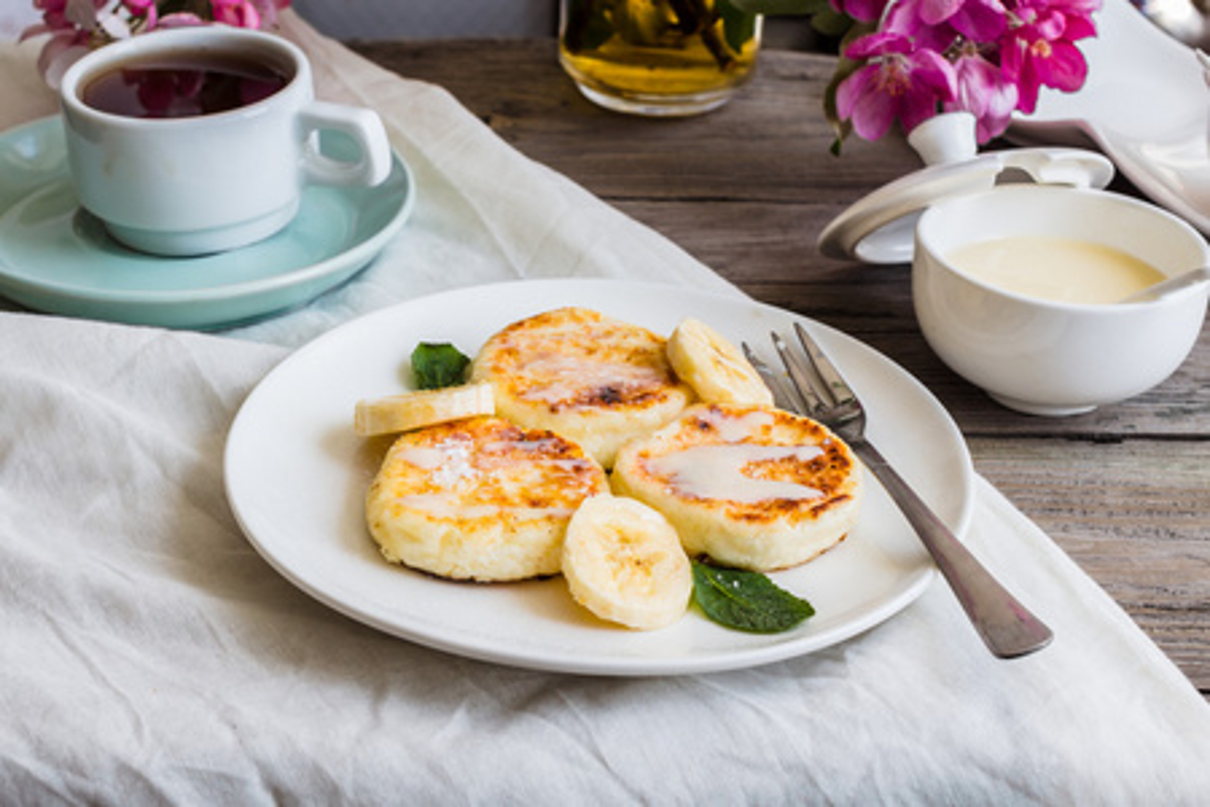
(1) What distance is the cheese pancake located at (479, 498) from the camera at?
Options: 106 centimetres | 64 centimetres
Solution: 64 centimetres
(2) I'd like the real length of the white ceramic dish located at (539, 620), please.
Options: 42 centimetres | 22 centimetres
Solution: 22 centimetres
(3) From end to end, how long is the cheese pancake located at (479, 498)?
Options: 7 centimetres | 4 centimetres
Solution: 7 centimetres
(4) What's the spatial distance between the cheese pancake located at (479, 498) and the white ceramic dish located at (539, 620)? No need to be exact.
Solution: 4 centimetres
(5) Roughly how long would you say the banana slice located at (423, 410) is?
Options: 2 centimetres | 7 centimetres | 4 centimetres | 3 centimetres
Solution: 4 centimetres
